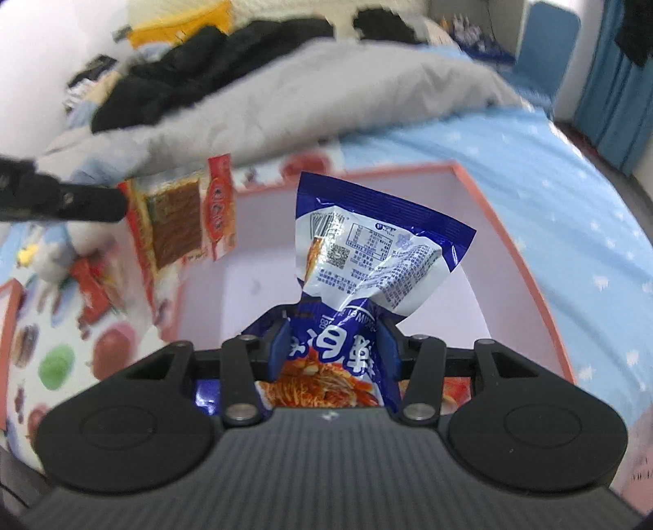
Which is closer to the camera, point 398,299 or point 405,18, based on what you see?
point 398,299

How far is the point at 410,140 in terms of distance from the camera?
567 mm

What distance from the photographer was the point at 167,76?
617 mm

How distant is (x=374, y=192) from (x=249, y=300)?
27.7 centimetres

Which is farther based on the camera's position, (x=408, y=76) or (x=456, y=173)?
(x=408, y=76)

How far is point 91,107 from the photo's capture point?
880 mm

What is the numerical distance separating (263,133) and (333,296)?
47.4cm

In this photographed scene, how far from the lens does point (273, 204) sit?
1.198 feet

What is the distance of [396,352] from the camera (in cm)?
9.4

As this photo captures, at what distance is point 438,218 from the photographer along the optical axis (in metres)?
0.152

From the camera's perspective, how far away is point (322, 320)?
13.0cm

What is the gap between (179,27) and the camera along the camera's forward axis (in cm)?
115.7

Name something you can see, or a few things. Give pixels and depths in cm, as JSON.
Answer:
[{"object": "blue packet", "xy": [367, 253], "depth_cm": 15.1}, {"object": "pink box", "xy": [502, 261], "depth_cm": 28.5}]

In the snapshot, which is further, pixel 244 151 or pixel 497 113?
pixel 497 113

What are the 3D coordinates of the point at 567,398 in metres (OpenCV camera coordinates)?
(0.055, 0.034, 0.048)

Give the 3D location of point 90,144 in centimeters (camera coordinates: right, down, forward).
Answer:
(-63.5, -28.5, 57.0)

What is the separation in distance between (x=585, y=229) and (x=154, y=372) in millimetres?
613

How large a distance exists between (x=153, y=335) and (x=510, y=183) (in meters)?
0.638
